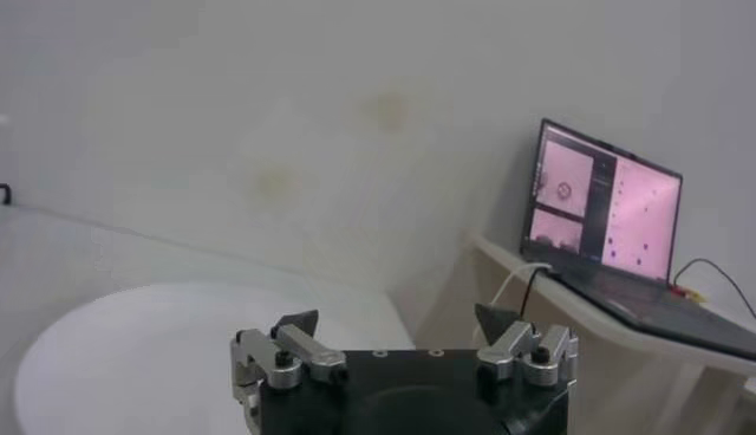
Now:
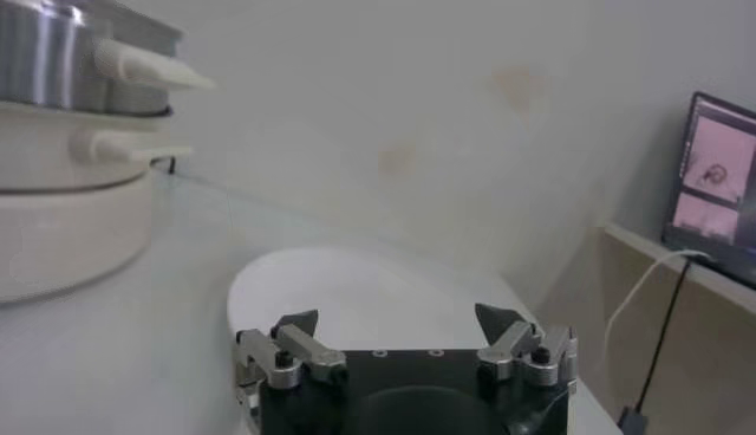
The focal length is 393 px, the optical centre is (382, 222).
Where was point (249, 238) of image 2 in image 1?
[94, 276]
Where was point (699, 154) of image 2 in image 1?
[549, 174]
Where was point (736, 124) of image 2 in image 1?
[576, 148]
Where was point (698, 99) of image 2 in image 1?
[545, 125]
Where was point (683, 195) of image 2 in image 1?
[537, 211]
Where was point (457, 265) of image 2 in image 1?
[339, 286]
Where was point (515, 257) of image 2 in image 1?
[397, 274]
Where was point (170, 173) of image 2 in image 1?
[7, 203]
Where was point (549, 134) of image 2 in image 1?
[421, 156]
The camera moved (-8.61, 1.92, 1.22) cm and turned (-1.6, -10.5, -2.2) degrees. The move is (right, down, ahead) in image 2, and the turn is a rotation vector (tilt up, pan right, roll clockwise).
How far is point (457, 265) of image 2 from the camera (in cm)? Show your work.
In image 1: (339, 286)
Lens distortion: small
With the camera's turn undone = (339, 286) rotated by (1.6, 10.5, 2.2) degrees = (409, 274)
Disparity in x = 409 − 457 = -48 px
Pixels from centre = 409 − 382 = 27 px
Depth = (focal length × move right − pixels from centre × move ahead) ÷ disparity = (393 × (-8.61) − 27 × 1.22) ÷ (-48) = (-3383.73 − 32.94) ÷ (-48) = -3416.67 ÷ (-48) = 71.2 cm
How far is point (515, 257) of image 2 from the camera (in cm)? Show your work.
In image 1: (397, 274)
Lens distortion: small
With the camera's turn undone = (397, 274) rotated by (1.6, 10.5, 2.2) degrees = (468, 266)
Disparity in x = 468 − 515 = -47 px
Pixels from centre = 468 − 382 = 86 px
Depth = (focal length × move right − pixels from centre × move ahead) ÷ disparity = (393 × (-8.61) − 86 × 1.22) ÷ (-47) = (-3383.73 − 104.92) ÷ (-47) = -3488.65 ÷ (-47) = 74.2 cm
